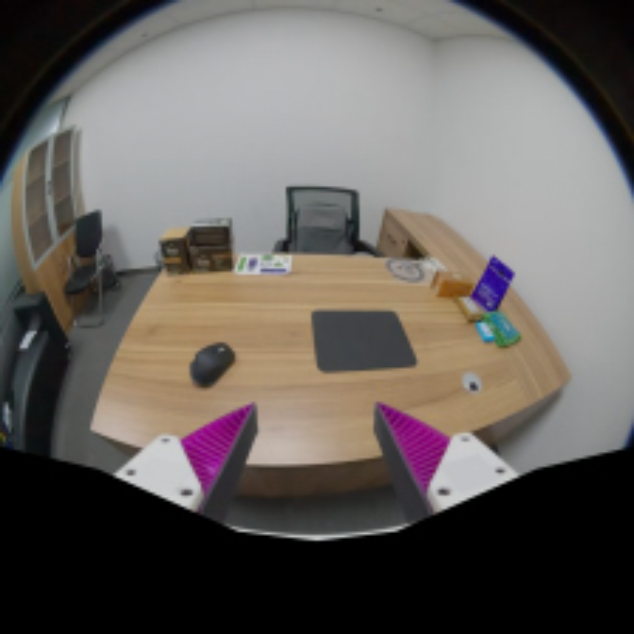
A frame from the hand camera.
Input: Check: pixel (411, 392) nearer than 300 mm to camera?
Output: No.
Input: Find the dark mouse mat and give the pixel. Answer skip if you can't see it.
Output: (360, 341)
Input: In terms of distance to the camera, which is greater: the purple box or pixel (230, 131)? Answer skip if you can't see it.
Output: Pixel (230, 131) is deeper.
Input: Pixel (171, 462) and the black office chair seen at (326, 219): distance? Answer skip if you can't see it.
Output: The distance is about 1305 mm.
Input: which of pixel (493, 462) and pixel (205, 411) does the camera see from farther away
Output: Pixel (205, 411), I'd say.
